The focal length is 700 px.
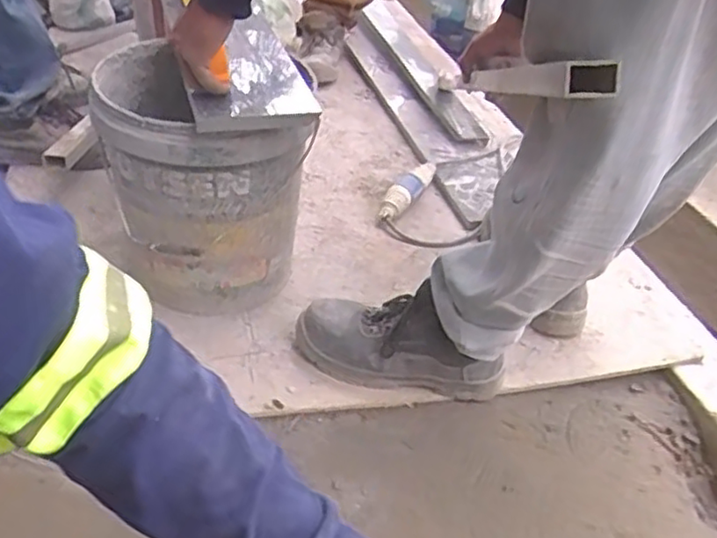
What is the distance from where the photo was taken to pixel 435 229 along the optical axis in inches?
49.86

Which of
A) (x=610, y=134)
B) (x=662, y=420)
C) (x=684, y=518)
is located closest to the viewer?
(x=610, y=134)

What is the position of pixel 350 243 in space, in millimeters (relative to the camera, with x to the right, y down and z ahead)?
(-15, -44, 1211)

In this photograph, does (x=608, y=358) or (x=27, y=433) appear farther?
(x=608, y=358)

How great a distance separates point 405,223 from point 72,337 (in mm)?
956

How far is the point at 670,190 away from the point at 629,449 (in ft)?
1.17

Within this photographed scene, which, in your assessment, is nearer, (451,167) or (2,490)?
(2,490)

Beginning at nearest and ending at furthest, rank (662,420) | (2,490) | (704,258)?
(2,490)
(662,420)
(704,258)

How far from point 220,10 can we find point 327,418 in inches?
20.44

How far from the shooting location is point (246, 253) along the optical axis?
995 mm

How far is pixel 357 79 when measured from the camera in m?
1.79

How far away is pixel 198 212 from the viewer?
92.0cm

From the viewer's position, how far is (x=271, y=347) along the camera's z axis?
1003 mm

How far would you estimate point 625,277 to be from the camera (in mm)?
1187

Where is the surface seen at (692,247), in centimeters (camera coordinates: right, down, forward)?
(74.4, -4.8, 155.2)

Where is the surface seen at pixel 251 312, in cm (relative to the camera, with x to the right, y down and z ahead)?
(-16.3, 6.6, 106.4)

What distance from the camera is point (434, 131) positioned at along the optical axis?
60.92 inches

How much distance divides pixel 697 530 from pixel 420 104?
1049 mm

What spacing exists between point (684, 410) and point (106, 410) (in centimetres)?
88.6

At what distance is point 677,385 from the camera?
40.49 inches

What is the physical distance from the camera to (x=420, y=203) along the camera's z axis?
4.363 feet

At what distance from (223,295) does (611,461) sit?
585 millimetres

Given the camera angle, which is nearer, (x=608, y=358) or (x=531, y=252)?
(x=531, y=252)
